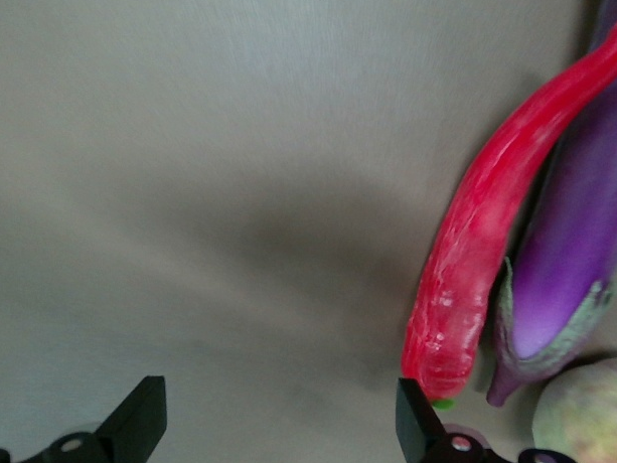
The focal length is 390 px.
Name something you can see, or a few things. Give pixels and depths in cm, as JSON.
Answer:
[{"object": "eggplant", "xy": [571, 256], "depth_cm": 15.9}, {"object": "chili", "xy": [485, 245], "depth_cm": 16.3}]

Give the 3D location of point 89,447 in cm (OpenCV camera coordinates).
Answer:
(-5.8, 5.7, 10.1)

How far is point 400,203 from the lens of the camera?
178 mm

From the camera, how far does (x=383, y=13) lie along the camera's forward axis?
155mm

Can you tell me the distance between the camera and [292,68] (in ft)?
0.526

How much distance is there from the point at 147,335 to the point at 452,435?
150 millimetres

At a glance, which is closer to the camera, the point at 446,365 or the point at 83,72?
the point at 83,72

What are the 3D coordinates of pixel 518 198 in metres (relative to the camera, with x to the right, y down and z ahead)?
(0.085, -0.013, 0.158)

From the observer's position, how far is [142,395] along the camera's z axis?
5.16 inches

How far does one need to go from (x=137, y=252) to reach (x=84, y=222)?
0.027 meters

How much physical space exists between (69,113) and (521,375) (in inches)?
9.30

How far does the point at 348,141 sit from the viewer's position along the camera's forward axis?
0.169m

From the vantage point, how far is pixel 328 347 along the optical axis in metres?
0.200

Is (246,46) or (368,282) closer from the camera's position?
(246,46)

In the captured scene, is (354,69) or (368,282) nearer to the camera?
(354,69)

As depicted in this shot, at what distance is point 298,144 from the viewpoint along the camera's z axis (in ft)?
0.556

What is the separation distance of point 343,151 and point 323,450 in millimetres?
168

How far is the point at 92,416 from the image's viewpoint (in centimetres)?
20.9
